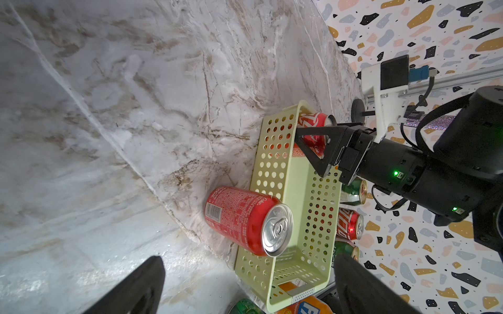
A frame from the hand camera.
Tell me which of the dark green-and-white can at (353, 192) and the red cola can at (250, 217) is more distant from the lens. That's the dark green-and-white can.
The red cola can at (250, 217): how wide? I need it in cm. About 6.1 cm, judging by the image.
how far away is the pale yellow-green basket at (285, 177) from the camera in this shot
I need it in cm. It's about 25.9 cm away.
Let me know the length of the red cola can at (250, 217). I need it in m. 0.119 m end to end.
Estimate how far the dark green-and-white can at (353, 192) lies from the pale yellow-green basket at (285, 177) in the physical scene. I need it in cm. Just about 23.0 cm.
